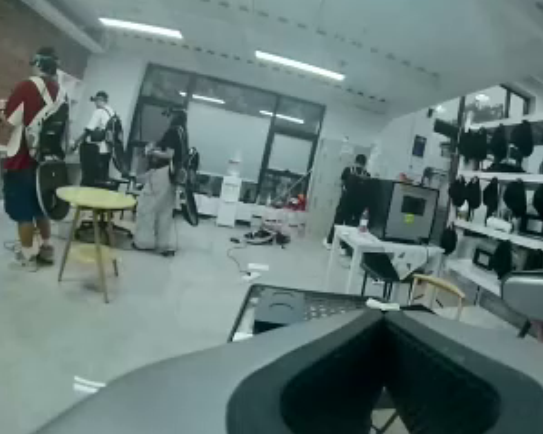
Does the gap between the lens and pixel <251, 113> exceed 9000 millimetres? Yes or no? no
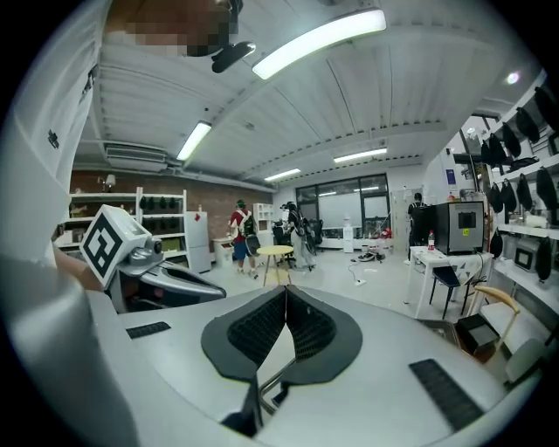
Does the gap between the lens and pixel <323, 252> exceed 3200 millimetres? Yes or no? yes
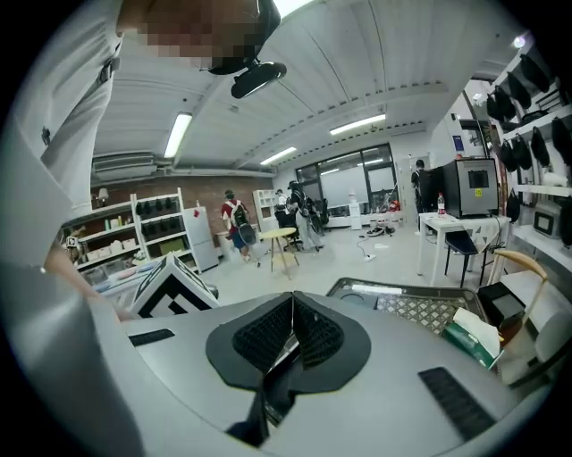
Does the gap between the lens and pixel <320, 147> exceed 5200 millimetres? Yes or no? no
